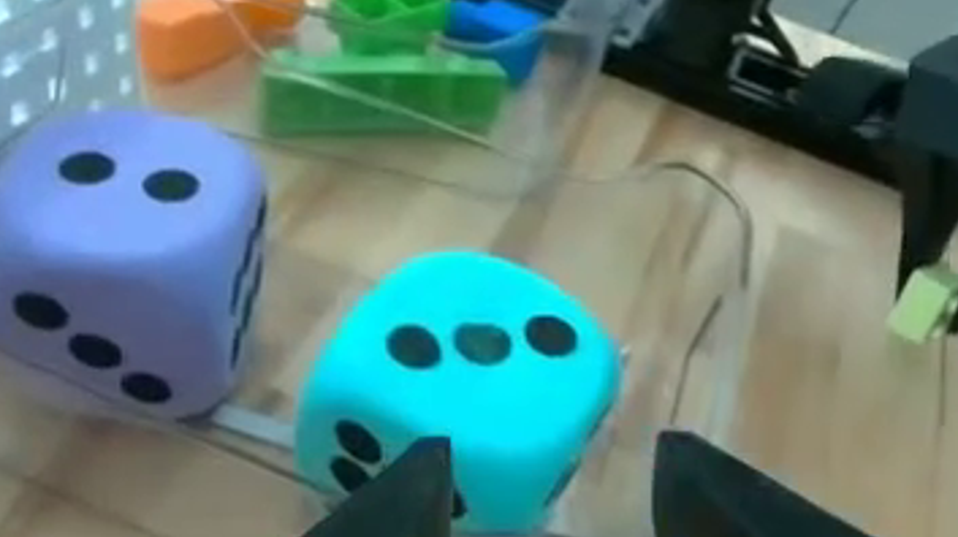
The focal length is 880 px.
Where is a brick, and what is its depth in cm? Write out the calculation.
Location: (929, 307)
Edges: (907, 341), (944, 266)
Size in pixels = sqrt((944 - 907)^2 + (341 - 266)^2) = 84 px
Physical size ≈ 3.9 cm
Distance from the camera = focal length * physical size / size in pixels = 880 * 3.9 / 84 = 40.9 cm
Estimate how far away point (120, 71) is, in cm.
36.0
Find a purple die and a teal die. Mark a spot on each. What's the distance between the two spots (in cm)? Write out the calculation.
Purple die: at (120, 250), depth ≈ 26.1 cm
Teal die: at (460, 386), depth ≈ 25.1 cm
Gap in the image plane ≈ 10.9 cm
Depth gap = 26.1 - 25.1 = 1.0 cm
Straight-line distance = sqrt(gap in the image plane^2 + depth gap^2) = sqrt(10.9^2 + 1.0^2) = 10.9 cm
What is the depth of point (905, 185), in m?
0.396
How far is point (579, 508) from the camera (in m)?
0.331
